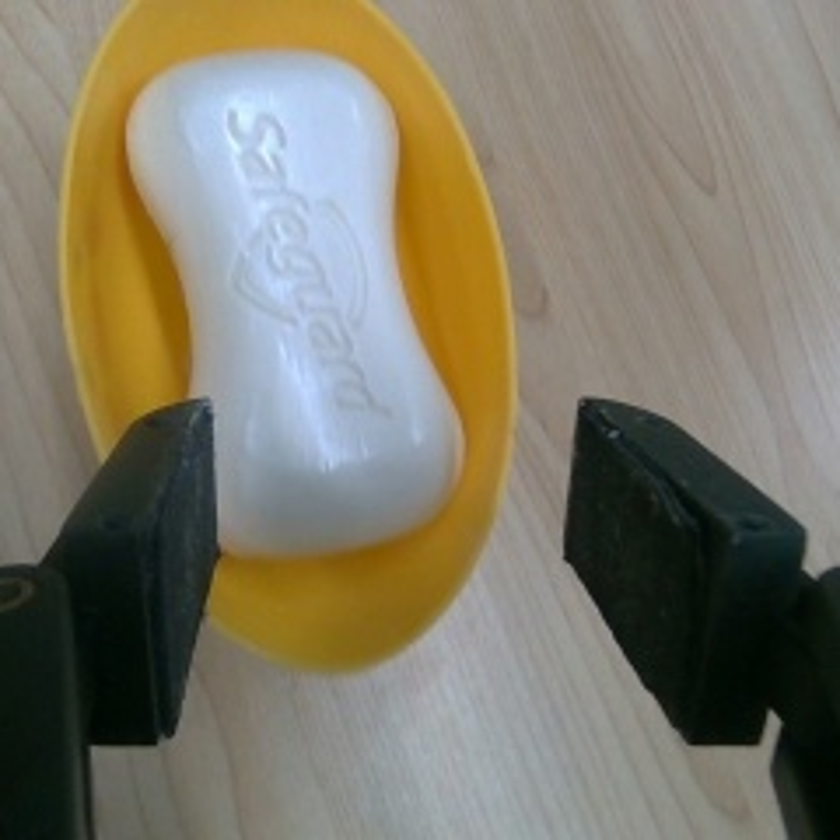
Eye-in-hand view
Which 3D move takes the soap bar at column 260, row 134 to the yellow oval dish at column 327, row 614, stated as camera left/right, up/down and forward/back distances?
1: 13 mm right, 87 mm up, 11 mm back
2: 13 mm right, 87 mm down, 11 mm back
2
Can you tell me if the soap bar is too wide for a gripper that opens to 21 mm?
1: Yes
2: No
1
